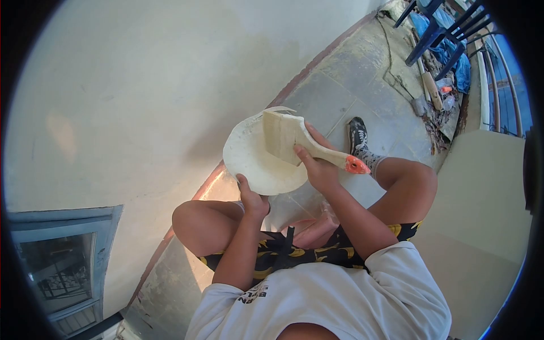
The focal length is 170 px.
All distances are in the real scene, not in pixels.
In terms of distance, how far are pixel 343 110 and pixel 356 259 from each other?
669 millimetres

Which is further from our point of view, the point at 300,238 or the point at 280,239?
the point at 300,238

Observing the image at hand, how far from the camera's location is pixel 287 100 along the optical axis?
800 millimetres

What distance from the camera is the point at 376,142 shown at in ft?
2.412

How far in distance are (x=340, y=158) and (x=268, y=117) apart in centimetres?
15.3

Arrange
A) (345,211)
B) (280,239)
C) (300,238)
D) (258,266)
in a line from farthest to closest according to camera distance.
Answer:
(300,238)
(280,239)
(258,266)
(345,211)

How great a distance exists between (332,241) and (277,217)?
37.4 centimetres

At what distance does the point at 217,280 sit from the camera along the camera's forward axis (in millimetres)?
330

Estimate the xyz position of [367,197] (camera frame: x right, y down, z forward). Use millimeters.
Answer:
(446, 124, 727)

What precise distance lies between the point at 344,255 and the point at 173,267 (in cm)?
102.4

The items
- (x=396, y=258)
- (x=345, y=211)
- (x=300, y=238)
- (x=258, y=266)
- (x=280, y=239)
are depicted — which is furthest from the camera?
(x=300, y=238)

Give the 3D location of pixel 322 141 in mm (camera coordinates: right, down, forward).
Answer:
(88, -51, 292)

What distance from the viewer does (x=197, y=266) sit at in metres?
0.831

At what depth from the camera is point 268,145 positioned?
0.361m

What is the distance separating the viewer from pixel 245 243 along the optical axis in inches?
14.28

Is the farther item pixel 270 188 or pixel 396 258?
pixel 270 188

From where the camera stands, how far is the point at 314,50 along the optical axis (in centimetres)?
61.7

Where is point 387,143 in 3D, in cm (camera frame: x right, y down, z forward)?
(57.7, -13.4, 72.4)

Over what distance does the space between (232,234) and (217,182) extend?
0.470 m

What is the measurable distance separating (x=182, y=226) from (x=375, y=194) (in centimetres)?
76.9

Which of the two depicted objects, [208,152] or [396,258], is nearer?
[396,258]

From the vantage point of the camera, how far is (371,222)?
29.2 cm

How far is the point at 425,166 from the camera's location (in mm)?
315
